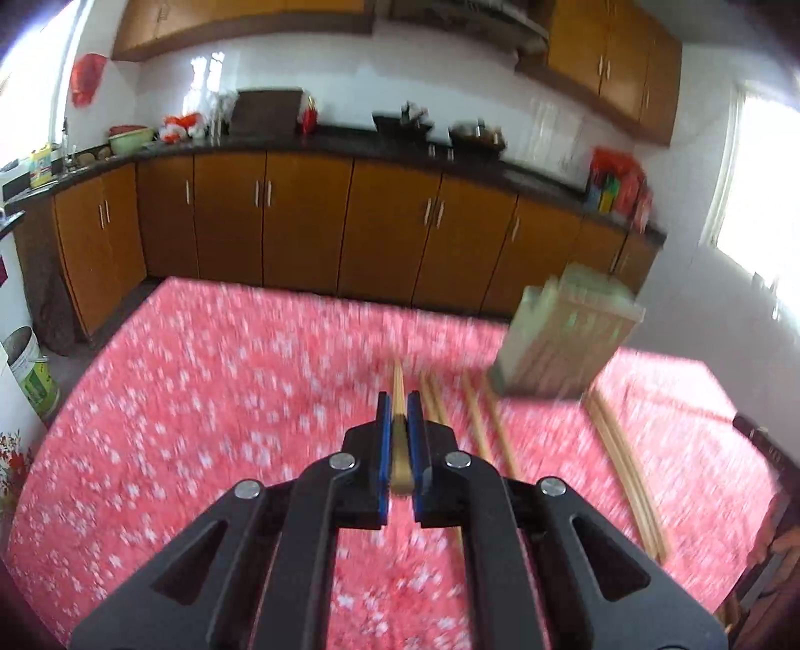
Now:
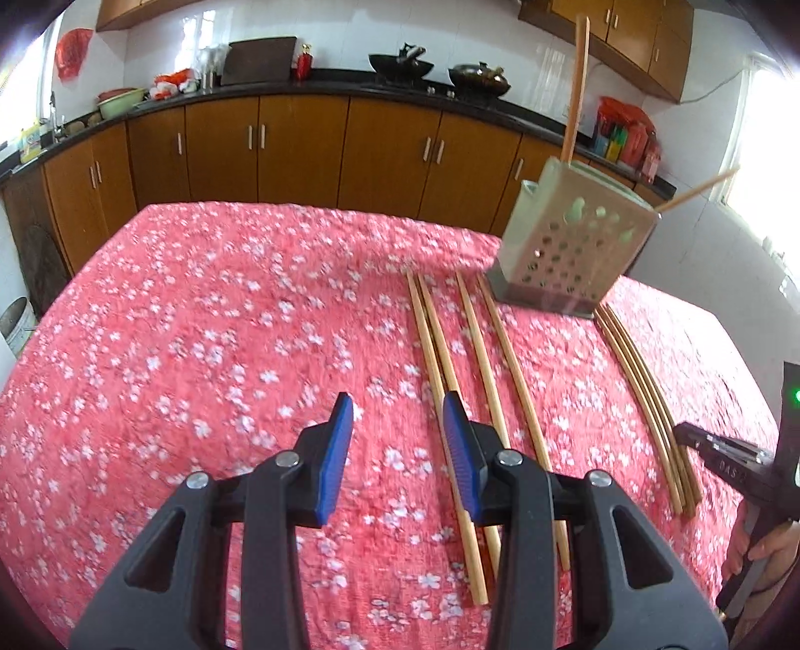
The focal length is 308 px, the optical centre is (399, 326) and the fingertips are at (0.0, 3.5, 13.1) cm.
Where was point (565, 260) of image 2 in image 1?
[558, 360]
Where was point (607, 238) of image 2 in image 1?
[598, 339]
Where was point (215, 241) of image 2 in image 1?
[243, 334]
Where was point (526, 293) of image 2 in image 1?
[523, 388]
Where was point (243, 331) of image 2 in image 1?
[285, 434]
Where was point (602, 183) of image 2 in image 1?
[594, 295]
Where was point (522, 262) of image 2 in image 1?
[521, 366]
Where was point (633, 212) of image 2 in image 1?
[621, 317]
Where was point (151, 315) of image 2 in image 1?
[194, 411]
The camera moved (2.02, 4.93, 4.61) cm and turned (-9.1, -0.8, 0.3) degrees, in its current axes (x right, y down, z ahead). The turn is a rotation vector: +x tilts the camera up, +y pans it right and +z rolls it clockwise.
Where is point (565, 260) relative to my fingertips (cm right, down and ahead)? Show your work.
Match in image 1: (558, 360)
Lens distortion: too large to triangulate
Estimated depth ~ 24.7 cm
Right of the camera ~ 15.2 cm
Down from the camera ~ -6.0 cm
Offset = (right, down, depth) - fingertips = (15.2, -6.0, 24.7) - (0.0, 3.5, 13.1) = (15.2, -9.5, 11.6) cm
Would closing now pinch that exact spot? no
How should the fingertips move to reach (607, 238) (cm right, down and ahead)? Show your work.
Match in image 1: (598, 339)
Lens distortion: too large to triangulate
Estimated depth ~ 22.5 cm
Right of the camera ~ 19.0 cm
Down from the camera ~ -8.0 cm
Offset = (right, down, depth) - fingertips = (19.0, -8.0, 22.5) - (0.0, 3.5, 13.1) = (19.0, -11.5, 9.4) cm
Would closing now pinch that exact spot? no
